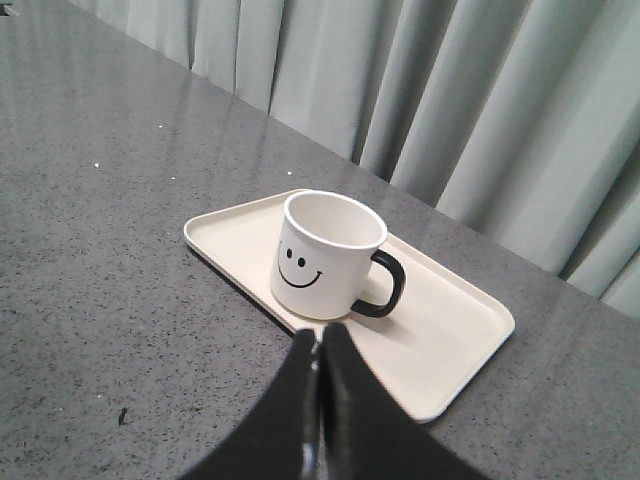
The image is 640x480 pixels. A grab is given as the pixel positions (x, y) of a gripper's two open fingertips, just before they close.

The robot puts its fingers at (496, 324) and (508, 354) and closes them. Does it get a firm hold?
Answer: No

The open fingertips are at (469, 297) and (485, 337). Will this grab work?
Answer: No

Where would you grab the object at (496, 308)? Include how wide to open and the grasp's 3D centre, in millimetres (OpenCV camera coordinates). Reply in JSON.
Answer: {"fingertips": [[483, 340], [506, 356]], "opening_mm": 24, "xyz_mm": [168, 113, 467]}

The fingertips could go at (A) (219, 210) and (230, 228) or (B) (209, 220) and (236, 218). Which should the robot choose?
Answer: A

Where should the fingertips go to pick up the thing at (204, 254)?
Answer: [[174, 227], [211, 234]]

